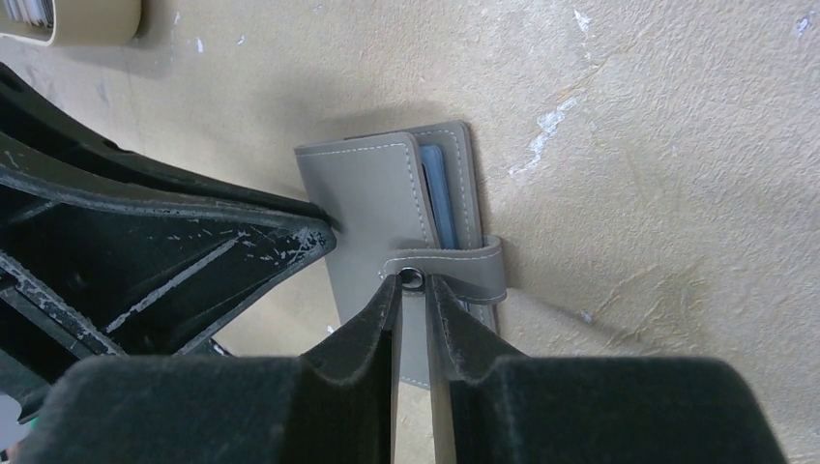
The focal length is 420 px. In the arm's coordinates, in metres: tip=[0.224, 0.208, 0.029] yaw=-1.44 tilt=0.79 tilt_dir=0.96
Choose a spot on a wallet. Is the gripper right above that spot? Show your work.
Wallet: at (366, 179)
Where the gripper would land: (414, 281)
Error right in the image ≈ -0.024 m
Error up in the image ≈ 0.033 m
Image right, in the arm's axes = (cos(yaw), sin(yaw)) = (cos(-1.44), sin(-1.44)) = (0.130, -0.991)
Image up, in the arm's axes = (-sin(yaw), cos(yaw)) = (0.991, 0.130)
Move = error right × image right + error up × image up = -0.024 × (0.130, -0.991) + 0.033 × (0.991, 0.130) = (0.030, 0.028) m
New position = tip + move = (0.224, 0.208) + (0.030, 0.028) = (0.254, 0.236) m
Distance to move = √(0.030² + 0.028²) = 0.041 m
Lined up (within 0.02 m)? 0.041 ≥ 0.02, so no
